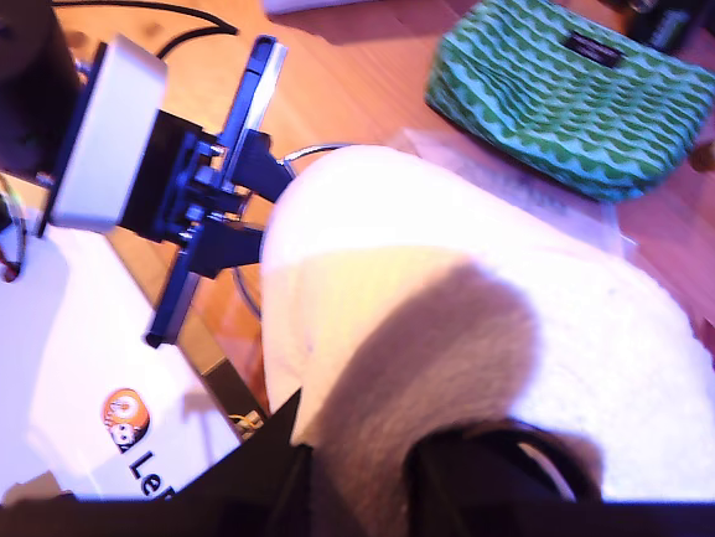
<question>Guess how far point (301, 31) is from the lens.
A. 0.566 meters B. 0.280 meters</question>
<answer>A.</answer>
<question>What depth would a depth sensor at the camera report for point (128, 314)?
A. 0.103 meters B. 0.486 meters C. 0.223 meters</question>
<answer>B.</answer>
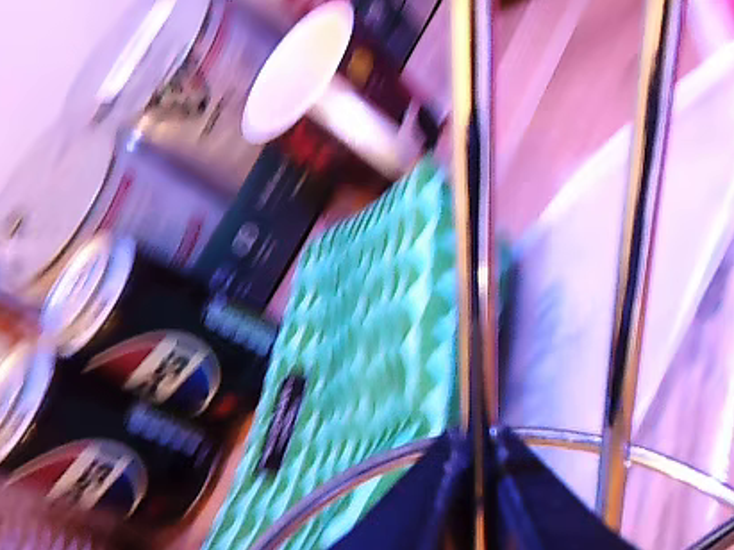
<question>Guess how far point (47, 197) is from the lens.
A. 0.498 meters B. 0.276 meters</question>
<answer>A.</answer>
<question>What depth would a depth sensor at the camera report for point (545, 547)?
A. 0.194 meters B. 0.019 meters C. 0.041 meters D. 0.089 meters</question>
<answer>D.</answer>
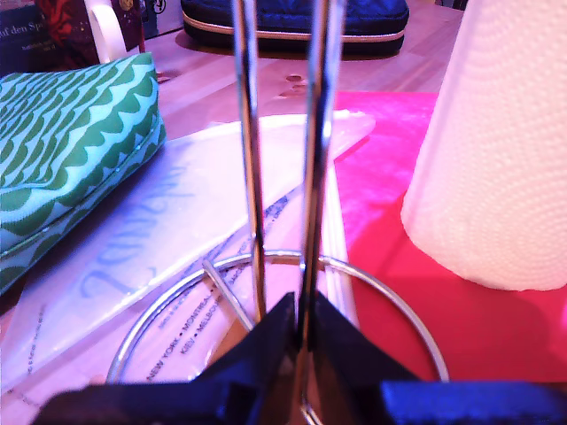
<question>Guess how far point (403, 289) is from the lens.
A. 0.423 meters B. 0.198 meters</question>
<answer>B.</answer>
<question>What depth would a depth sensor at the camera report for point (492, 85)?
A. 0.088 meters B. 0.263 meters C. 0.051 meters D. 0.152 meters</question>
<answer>D.</answer>
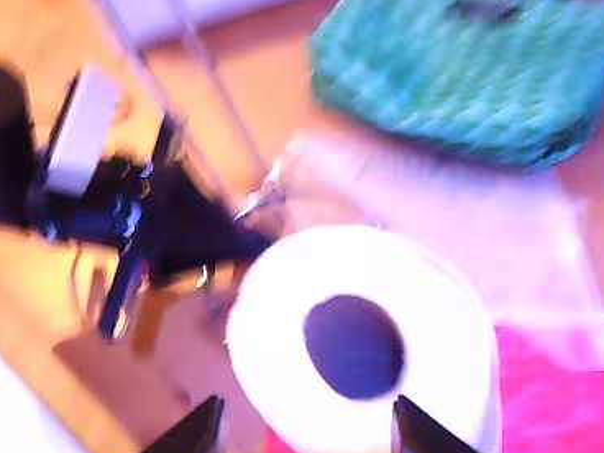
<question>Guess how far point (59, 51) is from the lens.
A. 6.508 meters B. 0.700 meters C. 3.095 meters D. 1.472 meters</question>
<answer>B.</answer>
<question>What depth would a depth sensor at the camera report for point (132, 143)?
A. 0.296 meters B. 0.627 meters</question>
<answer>B.</answer>
